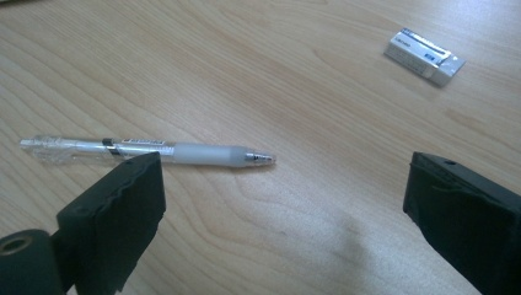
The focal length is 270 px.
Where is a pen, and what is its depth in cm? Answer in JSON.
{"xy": [57, 150], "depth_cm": 15.1}
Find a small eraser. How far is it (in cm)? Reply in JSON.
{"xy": [414, 52], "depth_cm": 16.5}
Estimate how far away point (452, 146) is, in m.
0.148
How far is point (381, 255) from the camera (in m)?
0.126
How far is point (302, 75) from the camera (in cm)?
17.5
